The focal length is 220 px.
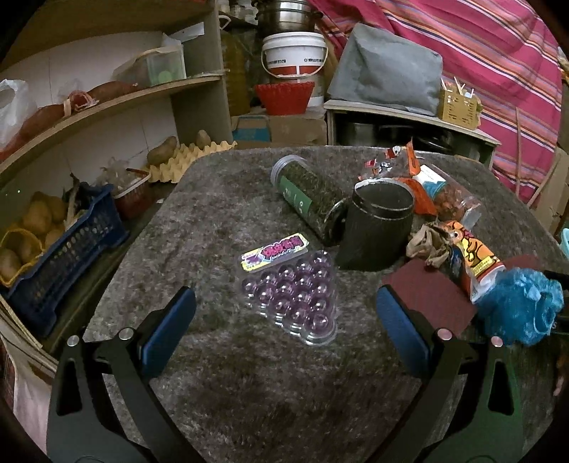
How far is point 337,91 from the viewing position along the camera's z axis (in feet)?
2.753

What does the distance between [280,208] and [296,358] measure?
19.1cm

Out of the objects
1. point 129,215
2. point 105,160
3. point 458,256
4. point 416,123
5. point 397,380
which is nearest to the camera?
point 397,380

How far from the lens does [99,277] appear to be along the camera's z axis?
1.032 feet

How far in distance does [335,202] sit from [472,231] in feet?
0.679

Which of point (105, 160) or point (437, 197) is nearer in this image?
point (437, 197)

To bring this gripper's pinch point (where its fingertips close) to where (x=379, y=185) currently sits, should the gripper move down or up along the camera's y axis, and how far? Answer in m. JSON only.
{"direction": "up", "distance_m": 0.073}

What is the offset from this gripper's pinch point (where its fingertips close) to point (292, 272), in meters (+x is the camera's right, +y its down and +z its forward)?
(0.007, 0.005, 0.060)

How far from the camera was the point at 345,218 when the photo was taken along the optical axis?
0.210 m

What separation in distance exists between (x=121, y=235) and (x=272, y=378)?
453 mm

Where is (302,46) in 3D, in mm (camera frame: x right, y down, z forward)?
(75, -766, 699)

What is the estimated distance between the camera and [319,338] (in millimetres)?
146

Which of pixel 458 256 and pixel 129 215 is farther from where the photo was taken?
pixel 129 215

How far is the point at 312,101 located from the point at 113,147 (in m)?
0.818

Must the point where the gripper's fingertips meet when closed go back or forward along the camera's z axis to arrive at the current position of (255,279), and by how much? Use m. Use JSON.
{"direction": "forward", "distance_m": 0.058}

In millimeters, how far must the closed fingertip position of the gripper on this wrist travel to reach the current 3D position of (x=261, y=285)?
56

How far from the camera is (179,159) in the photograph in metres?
0.672

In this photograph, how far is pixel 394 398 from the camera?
10.0 centimetres

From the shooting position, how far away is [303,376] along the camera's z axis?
0.125 m

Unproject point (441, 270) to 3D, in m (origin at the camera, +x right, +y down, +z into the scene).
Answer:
(0.159, 0.044, 0.177)

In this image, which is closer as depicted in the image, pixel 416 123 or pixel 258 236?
pixel 258 236

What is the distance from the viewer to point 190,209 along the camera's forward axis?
0.983 ft

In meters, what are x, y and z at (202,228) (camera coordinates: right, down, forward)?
(-0.101, 0.002, 0.260)

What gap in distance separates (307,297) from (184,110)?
86.5 cm

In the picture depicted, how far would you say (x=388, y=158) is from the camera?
283 mm

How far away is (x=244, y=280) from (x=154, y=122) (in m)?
0.792

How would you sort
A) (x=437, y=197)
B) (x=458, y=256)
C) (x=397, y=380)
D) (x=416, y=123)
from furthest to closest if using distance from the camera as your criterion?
(x=416, y=123)
(x=437, y=197)
(x=458, y=256)
(x=397, y=380)
